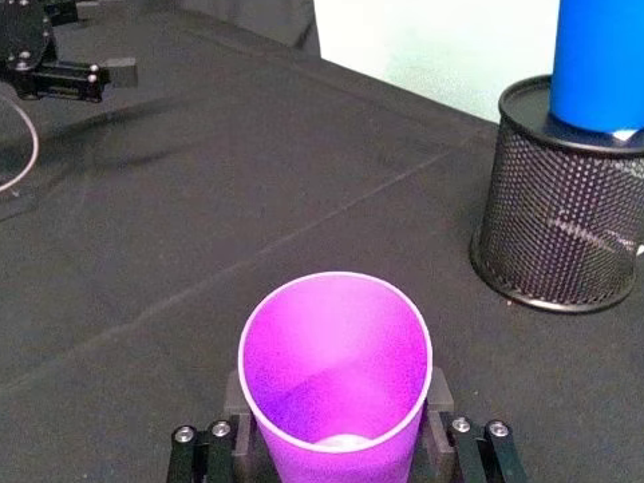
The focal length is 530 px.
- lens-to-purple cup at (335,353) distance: 17.8 cm
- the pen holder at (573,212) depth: 24.8 cm
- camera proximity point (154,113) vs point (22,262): Point (22,262)
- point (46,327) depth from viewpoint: 28.5 cm
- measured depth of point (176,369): 26.2 cm
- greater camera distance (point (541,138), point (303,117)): Point (303,117)
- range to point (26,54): 32.0 cm
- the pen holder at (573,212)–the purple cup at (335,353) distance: 14.2 cm
